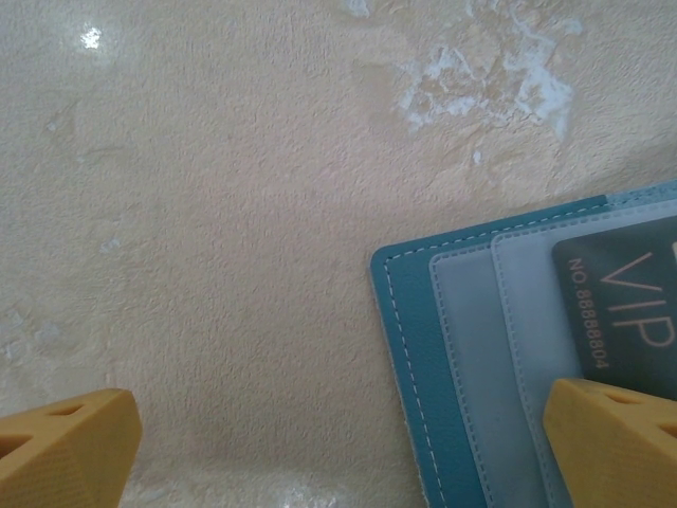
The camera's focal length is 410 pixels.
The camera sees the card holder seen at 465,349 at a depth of 10 cm.
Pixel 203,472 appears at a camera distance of 10 cm.
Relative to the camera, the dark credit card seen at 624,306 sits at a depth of 9 cm.
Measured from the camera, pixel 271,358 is 10 cm away.
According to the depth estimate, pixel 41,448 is 7 cm from the camera.
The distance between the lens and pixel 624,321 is 9 cm.
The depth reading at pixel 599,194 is 10 cm.
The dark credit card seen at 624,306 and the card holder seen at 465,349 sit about 3 cm from each other.
